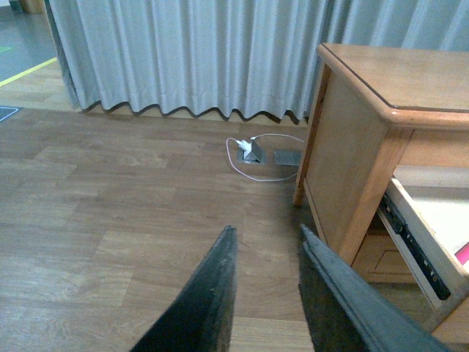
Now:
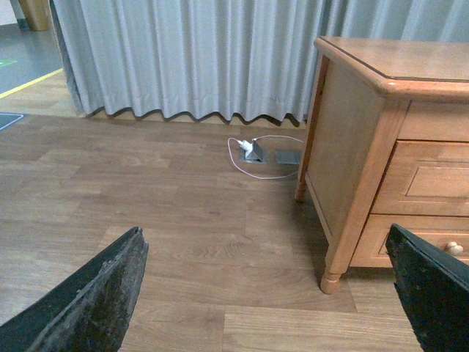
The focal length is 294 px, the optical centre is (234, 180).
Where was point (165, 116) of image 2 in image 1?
[163, 111]
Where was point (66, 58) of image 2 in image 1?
[61, 52]
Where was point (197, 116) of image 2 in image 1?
[196, 112]
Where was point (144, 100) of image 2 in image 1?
[142, 95]
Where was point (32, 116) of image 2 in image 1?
[27, 110]
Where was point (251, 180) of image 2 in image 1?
[249, 182]
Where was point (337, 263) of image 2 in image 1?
hidden
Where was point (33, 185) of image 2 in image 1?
[29, 186]
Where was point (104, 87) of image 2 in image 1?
[100, 82]
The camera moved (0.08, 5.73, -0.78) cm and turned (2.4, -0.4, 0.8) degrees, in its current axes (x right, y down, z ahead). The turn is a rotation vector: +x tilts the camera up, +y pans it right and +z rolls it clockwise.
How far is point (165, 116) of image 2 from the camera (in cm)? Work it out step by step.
Same point in image 1: (163, 111)
Lens distortion: small
Corrected for the turn = (163, 111) rotated by (-2.4, 0.4, -0.8) degrees = (165, 125)
Parallax in y = 125 − 116 = 9 px, too small to triangulate
Depth ≈ 158.4 cm
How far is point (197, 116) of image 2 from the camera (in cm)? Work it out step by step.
Same point in image 1: (196, 112)
Lens distortion: small
Corrected for the turn = (196, 112) rotated by (-2.4, 0.4, -0.8) degrees = (198, 125)
Parallax in y = 125 − 116 = 9 px, too small to triangulate
Depth ≈ 159.0 cm
